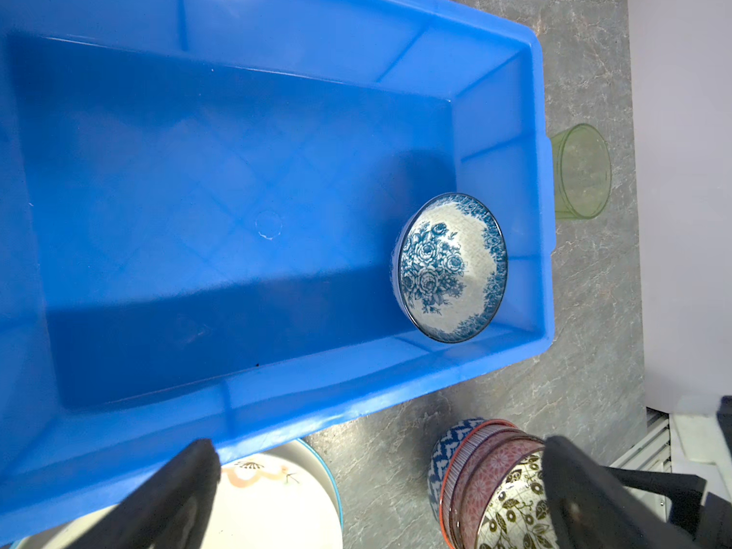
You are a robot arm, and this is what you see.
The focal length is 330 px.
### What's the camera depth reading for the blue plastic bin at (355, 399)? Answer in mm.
197 mm

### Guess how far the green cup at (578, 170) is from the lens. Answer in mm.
295 mm

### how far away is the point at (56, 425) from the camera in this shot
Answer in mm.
198 mm

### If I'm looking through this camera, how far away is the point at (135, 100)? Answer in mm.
220 mm

